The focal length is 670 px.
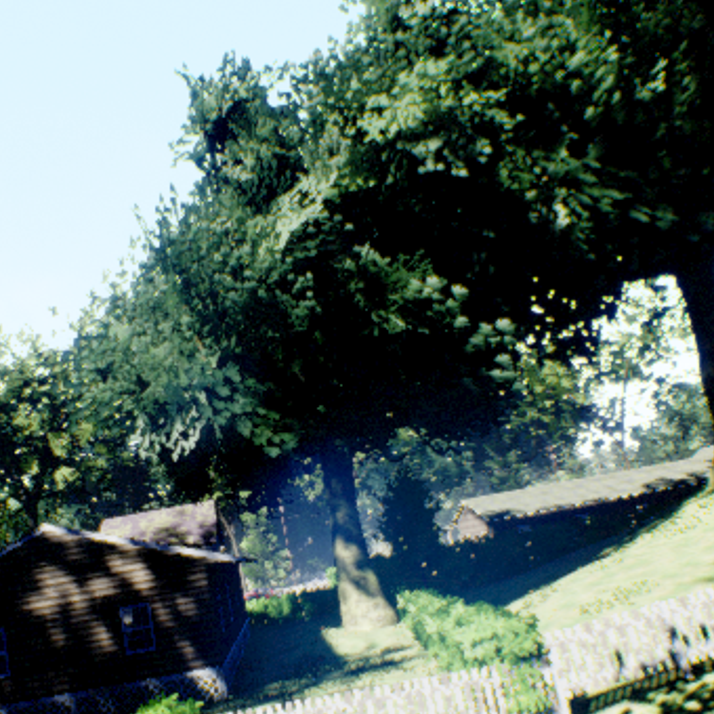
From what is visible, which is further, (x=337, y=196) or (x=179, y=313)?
(x=179, y=313)

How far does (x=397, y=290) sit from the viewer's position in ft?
74.1

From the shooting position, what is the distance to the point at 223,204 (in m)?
30.9

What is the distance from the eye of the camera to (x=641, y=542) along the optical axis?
2790cm

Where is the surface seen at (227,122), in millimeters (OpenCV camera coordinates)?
(-5755, -9791, 29923)

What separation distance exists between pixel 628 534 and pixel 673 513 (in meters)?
2.34

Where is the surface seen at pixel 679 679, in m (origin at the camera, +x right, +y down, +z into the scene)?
(6.27, 6.46, 13.69)

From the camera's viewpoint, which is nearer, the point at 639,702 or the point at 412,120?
the point at 639,702

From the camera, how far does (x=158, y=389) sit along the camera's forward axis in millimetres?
26931

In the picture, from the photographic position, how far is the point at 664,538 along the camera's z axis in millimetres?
26586

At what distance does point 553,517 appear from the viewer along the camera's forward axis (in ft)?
192

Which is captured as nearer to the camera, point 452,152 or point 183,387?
point 452,152

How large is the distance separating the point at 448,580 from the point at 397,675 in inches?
1072

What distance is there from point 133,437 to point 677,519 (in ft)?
73.7

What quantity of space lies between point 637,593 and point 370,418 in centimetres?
1114

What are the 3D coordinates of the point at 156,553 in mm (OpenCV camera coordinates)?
(-6860, 6714, 21471)

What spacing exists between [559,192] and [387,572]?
30041 mm

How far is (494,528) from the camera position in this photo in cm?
5756

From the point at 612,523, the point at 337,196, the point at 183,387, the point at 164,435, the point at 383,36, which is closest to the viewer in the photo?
the point at 337,196

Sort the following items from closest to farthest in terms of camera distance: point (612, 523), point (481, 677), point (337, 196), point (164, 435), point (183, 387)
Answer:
1. point (481, 677)
2. point (337, 196)
3. point (183, 387)
4. point (164, 435)
5. point (612, 523)

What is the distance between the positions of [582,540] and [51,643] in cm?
3904

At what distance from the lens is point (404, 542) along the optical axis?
1787 inches

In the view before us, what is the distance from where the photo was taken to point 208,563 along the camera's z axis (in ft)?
74.6
